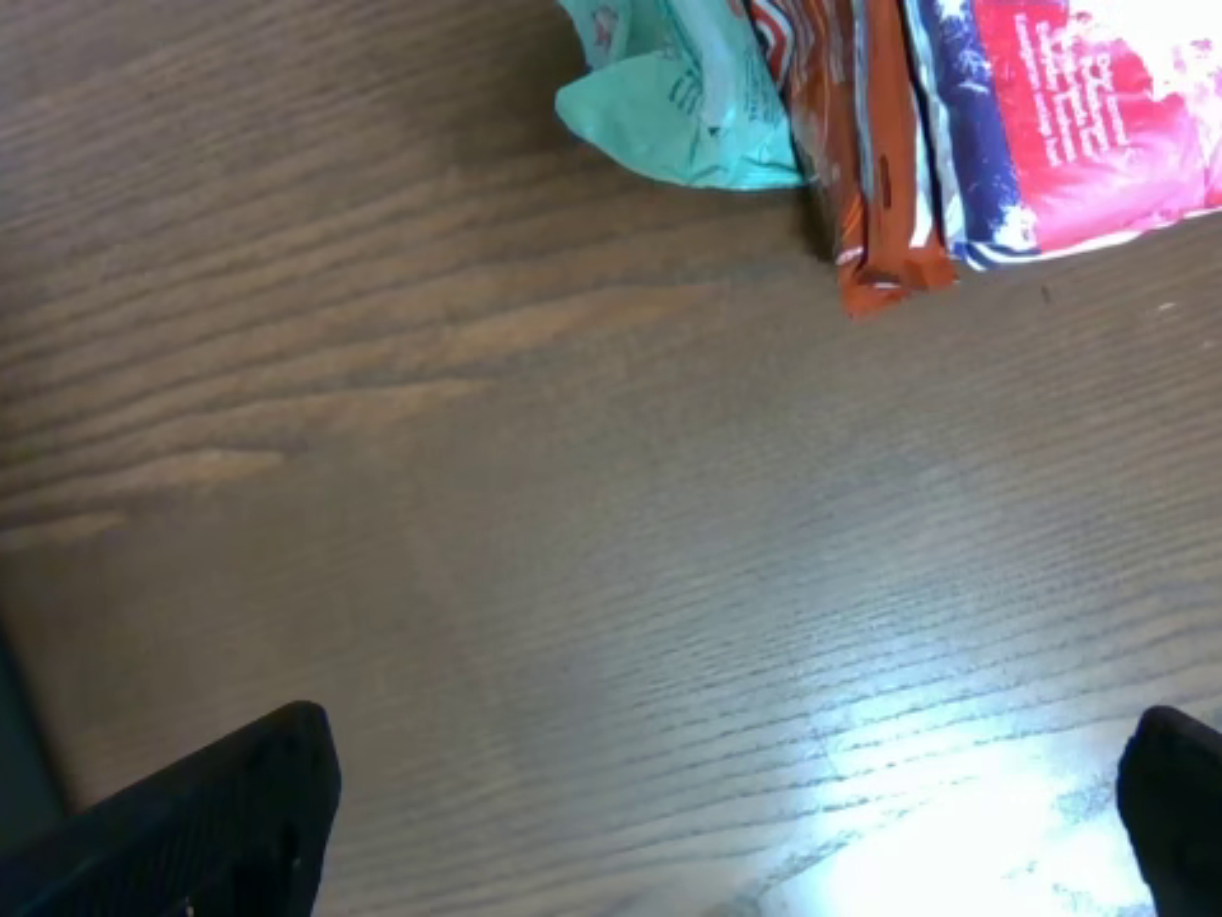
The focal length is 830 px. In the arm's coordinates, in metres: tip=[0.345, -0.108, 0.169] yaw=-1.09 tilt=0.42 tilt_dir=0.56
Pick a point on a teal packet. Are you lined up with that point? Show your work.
Teal packet: at (673, 105)
Where the gripper would land: (737, 543)
Error right in the picture ≈ -0.018 m
Error up in the picture ≈ 0.123 m
Picture right, in the arm's axes = (cos(yaw), sin(yaw)) = (cos(-1.09), sin(-1.09)) = (0.462, -0.887)
Picture up, in the arm's axes = (-sin(yaw), cos(yaw)) = (0.887, 0.462)
Move = error right × picture right + error up × picture up = -0.018 × (0.462, -0.887) + 0.123 × (0.887, 0.462) = (0.101, 0.073) m
Goal = tip + move = (0.345, -0.108) + (0.101, 0.073) = (0.446, -0.035) m
Distance to move = √(0.101² + 0.073²) = 0.125 m
Lined up (within 0.02 m)? 0.125 ≥ 0.02, so no
